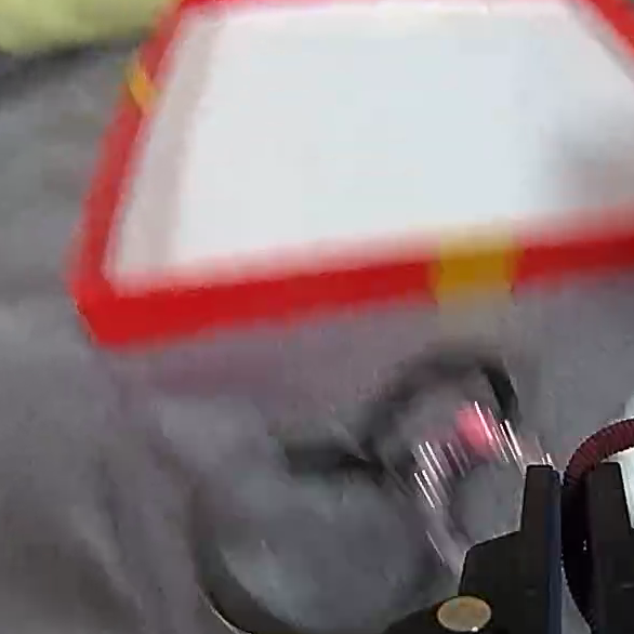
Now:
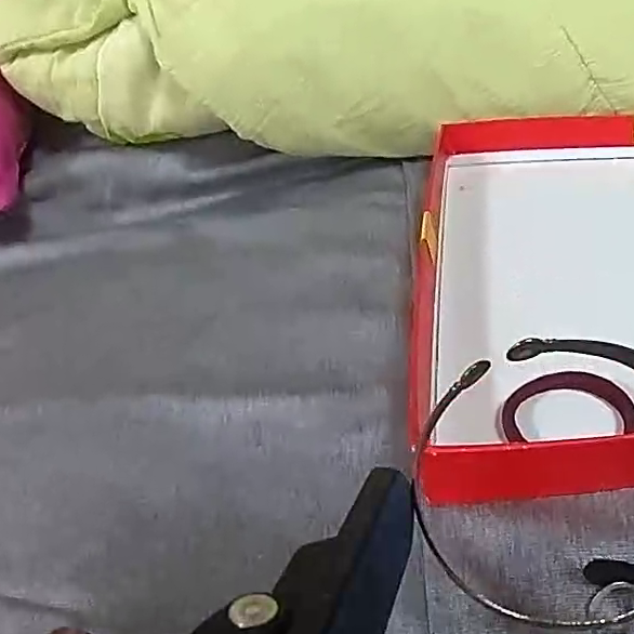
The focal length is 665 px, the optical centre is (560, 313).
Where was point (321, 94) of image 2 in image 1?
out of view
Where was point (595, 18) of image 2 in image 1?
out of view
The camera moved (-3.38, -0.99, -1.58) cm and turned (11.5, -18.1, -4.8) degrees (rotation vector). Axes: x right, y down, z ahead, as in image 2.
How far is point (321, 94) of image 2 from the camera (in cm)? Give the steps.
Match in image 1: out of view, so can't triangulate
Depth ~ 39.0 cm
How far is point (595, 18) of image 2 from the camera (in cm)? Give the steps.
Match in image 1: out of view, so can't triangulate
Depth ~ 39.7 cm
